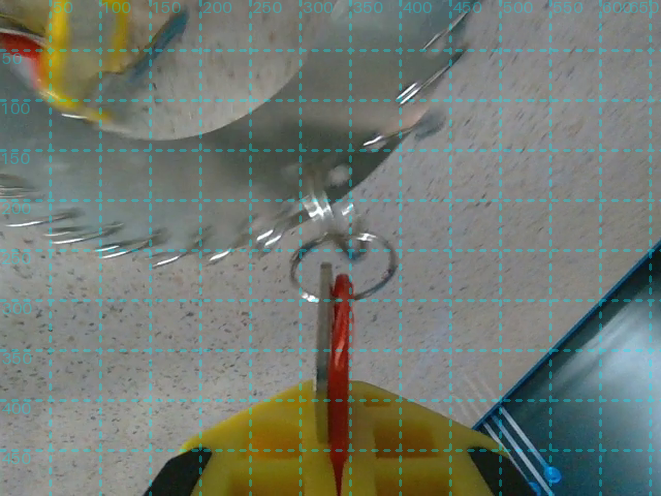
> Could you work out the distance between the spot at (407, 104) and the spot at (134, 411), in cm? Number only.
24.4
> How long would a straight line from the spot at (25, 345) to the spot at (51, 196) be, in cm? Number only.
8.6
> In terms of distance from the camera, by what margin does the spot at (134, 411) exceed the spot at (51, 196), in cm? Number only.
10.0
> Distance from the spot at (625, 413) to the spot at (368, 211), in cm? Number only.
41.1
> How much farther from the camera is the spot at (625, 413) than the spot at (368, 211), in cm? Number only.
20.7
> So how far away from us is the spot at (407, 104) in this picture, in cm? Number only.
18.9
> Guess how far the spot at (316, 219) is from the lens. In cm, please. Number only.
21.2
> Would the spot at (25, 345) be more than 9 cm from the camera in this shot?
Yes
